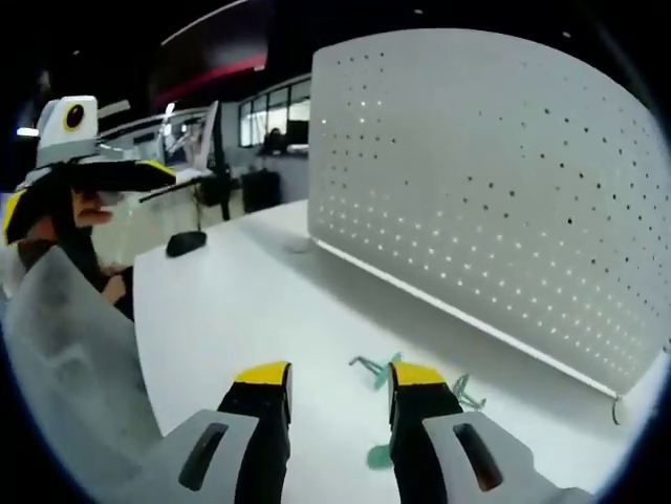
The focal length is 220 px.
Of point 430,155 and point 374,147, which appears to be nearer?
point 430,155

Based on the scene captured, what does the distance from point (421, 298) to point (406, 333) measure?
72 millimetres

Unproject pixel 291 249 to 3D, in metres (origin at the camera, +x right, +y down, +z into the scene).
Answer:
(-0.088, -0.019, 0.408)

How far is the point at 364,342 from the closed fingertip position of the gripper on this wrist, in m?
0.116

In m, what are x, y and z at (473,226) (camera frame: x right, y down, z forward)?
(0.153, -0.038, 0.219)

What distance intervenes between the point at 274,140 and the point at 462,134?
9.563 feet

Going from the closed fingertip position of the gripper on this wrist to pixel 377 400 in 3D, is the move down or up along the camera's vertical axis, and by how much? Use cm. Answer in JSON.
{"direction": "down", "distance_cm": 7.6}

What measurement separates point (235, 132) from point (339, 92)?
5.364 meters

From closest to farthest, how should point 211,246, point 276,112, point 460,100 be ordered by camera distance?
point 460,100 → point 211,246 → point 276,112

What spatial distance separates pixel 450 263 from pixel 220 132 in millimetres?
859

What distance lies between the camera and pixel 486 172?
0.185m

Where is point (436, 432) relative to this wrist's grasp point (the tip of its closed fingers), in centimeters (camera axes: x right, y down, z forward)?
(1.7, -0.5, -8.2)

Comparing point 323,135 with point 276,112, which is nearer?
point 323,135

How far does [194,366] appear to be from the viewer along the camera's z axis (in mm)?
182

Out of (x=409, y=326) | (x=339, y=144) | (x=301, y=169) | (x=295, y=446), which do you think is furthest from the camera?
(x=301, y=169)

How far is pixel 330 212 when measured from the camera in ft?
1.227

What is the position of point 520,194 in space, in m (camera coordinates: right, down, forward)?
(0.188, -0.067, 0.166)

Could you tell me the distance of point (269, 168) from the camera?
2.497 metres

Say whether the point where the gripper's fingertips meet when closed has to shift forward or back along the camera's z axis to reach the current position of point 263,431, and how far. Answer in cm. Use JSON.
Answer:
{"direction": "back", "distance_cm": 7.4}

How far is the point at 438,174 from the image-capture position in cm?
22.6

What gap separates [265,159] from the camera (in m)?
2.522

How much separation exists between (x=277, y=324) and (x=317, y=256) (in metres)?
0.165

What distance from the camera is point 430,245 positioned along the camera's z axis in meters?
0.268

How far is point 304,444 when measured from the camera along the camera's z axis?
0.441ft

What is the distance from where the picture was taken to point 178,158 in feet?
10.221

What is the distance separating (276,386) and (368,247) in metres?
0.283

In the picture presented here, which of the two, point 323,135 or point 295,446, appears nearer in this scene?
point 295,446
